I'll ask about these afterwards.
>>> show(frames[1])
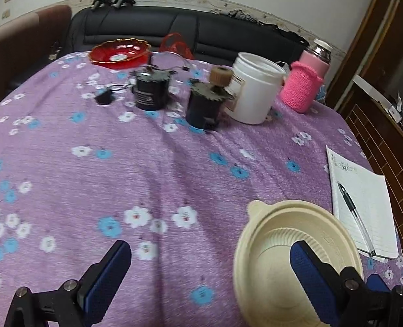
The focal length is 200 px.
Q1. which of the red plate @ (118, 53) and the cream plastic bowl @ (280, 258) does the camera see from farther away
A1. the red plate

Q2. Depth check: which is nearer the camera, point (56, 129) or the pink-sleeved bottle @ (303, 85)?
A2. point (56, 129)

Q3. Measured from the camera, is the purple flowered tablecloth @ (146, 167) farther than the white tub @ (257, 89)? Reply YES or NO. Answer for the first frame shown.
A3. NO

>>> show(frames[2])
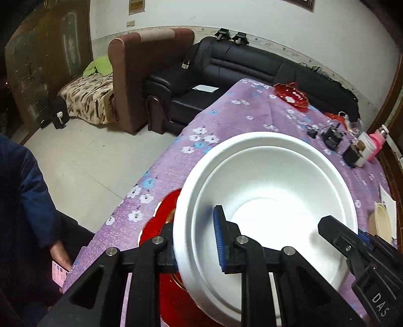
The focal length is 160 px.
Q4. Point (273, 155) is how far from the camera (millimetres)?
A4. 128 mm

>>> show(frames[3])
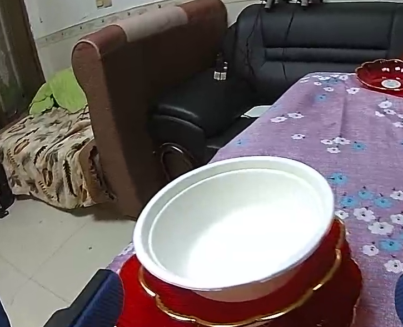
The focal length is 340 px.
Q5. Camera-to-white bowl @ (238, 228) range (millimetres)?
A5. 294 mm

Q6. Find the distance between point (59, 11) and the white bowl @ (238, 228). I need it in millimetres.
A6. 3119 mm

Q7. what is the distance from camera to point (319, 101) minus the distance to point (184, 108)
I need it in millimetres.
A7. -809 mm

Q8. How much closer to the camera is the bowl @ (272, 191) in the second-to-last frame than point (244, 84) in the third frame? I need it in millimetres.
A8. 1565 mm

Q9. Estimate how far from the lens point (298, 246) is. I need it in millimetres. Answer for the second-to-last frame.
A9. 115 mm

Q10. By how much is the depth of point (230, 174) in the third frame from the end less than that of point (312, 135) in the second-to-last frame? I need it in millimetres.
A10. 126 mm

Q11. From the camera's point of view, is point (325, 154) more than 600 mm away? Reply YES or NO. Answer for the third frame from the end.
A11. NO

